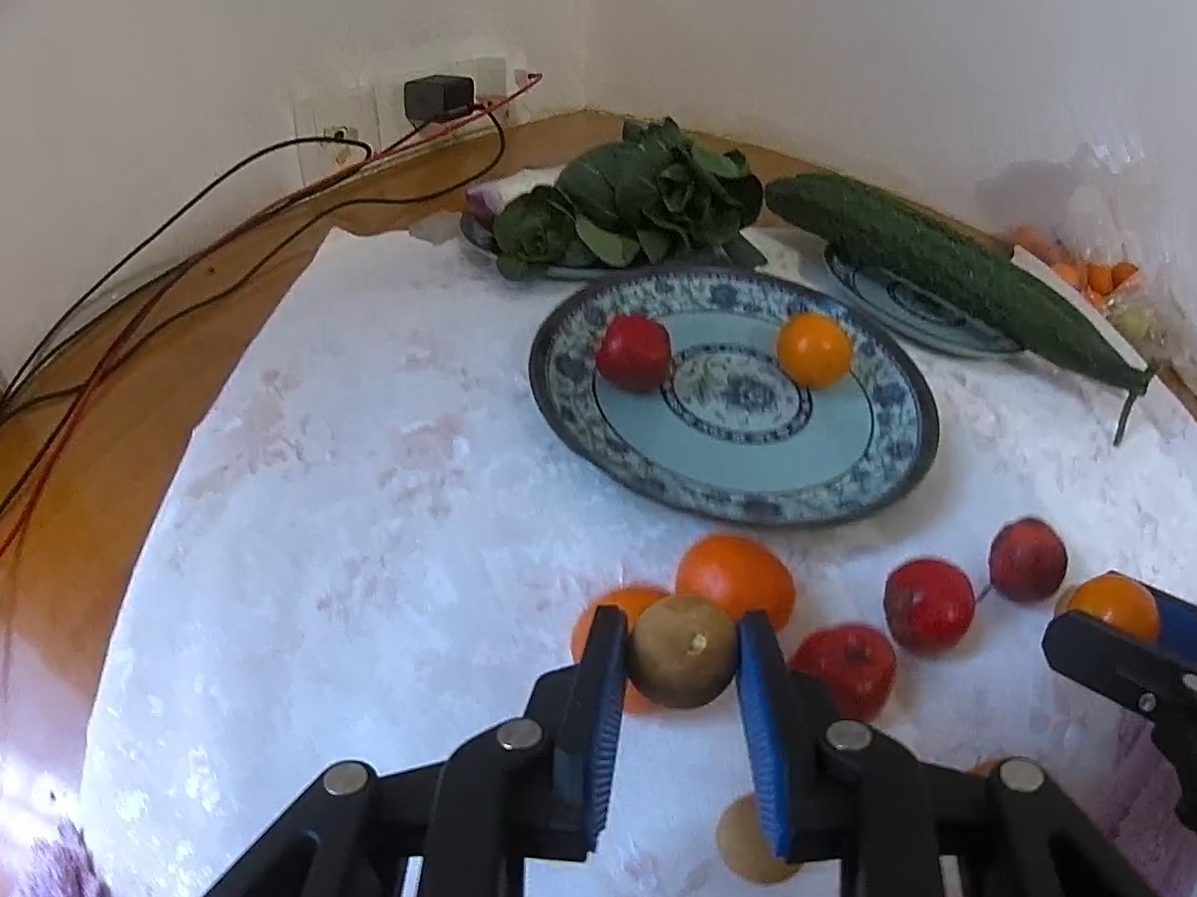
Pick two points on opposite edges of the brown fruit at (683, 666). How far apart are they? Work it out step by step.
True size ≈ 2.4 cm
Opposite edges: (683, 593), (683, 710)
Size in the image = 710 − 593 = 117 px
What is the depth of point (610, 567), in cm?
18.5
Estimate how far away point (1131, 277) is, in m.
0.366
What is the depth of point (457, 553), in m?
0.181
